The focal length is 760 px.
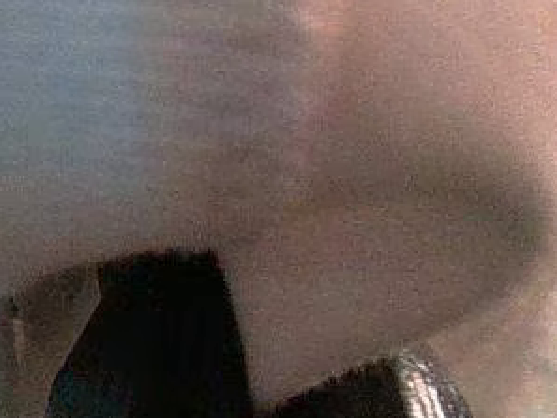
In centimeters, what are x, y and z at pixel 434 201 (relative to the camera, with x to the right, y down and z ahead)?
(1.2, -0.1, 6.1)

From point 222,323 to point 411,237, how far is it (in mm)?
16

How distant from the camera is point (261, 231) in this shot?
0.198ft

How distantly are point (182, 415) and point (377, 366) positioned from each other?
16 millimetres

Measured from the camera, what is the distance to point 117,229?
6.0 cm

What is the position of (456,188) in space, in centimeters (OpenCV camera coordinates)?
(1.3, -0.2, 6.1)

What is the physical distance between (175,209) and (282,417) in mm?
18

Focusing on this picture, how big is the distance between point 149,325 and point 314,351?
13 mm

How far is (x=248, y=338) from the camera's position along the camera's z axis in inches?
2.42

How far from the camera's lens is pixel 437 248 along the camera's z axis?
0.208 feet

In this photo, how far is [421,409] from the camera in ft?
0.200

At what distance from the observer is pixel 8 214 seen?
6.2 centimetres

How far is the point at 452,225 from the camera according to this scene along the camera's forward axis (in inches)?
2.47

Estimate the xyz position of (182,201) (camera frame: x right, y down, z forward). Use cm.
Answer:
(-0.8, -0.1, 5.8)

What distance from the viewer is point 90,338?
0.193ft

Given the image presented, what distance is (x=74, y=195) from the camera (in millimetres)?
58
